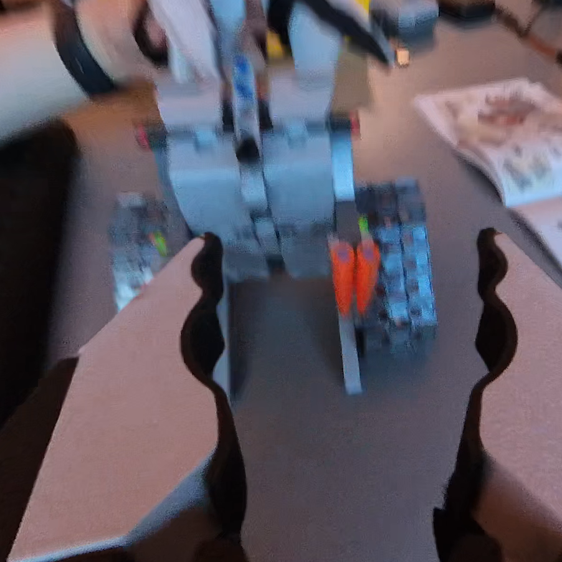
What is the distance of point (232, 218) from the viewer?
0.649ft

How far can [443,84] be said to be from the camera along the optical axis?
0.501m

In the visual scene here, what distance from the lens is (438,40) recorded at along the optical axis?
58.2 cm

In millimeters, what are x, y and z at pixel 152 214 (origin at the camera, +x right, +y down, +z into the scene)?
(-54, -30, 234)

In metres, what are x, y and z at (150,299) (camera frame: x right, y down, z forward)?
(-0.026, 0.004, 0.110)

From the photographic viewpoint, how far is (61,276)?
355 mm

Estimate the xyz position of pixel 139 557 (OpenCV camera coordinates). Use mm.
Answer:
(-17, 34, 66)

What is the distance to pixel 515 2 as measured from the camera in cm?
65.3

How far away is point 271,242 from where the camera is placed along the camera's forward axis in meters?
0.213

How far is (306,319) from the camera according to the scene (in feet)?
0.999

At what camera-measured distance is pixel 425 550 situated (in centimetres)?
20.8

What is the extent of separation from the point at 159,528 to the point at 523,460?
49 millimetres

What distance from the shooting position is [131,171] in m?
0.440
